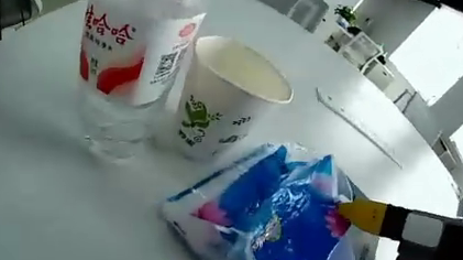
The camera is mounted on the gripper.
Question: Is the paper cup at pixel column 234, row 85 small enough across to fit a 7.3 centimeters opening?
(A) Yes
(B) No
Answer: A

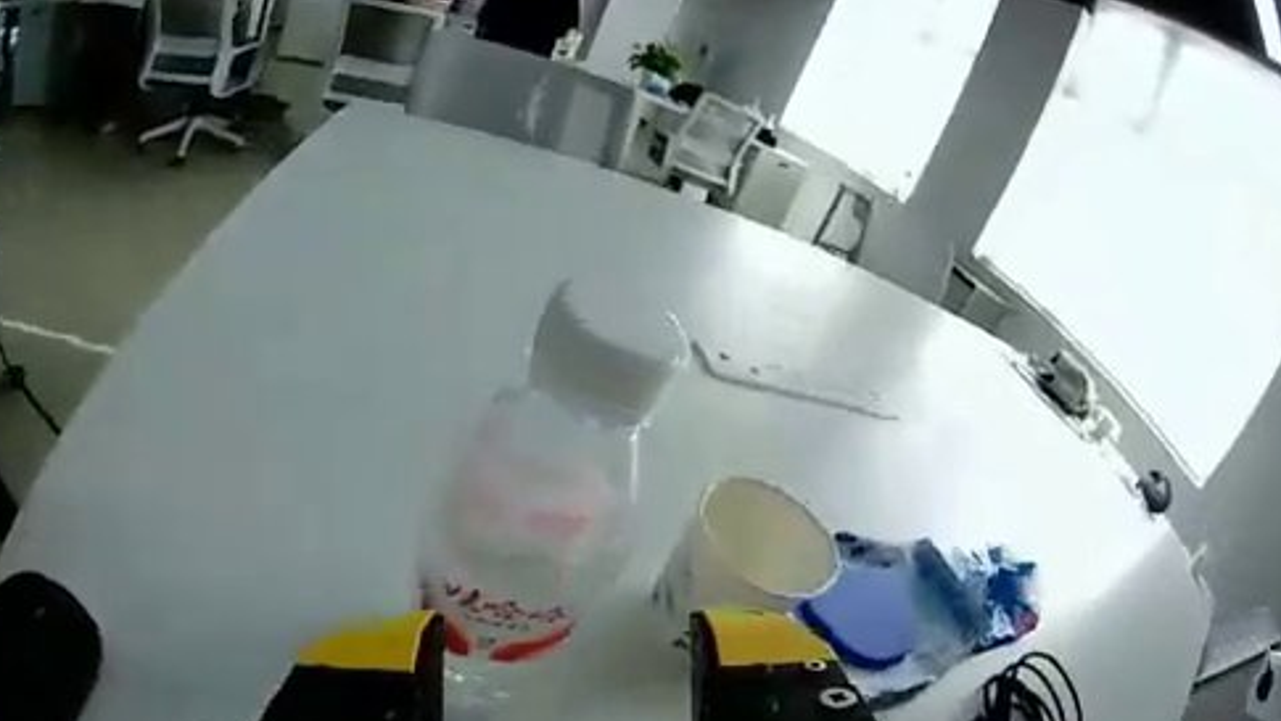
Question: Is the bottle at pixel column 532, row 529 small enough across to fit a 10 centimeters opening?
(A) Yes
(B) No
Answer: A

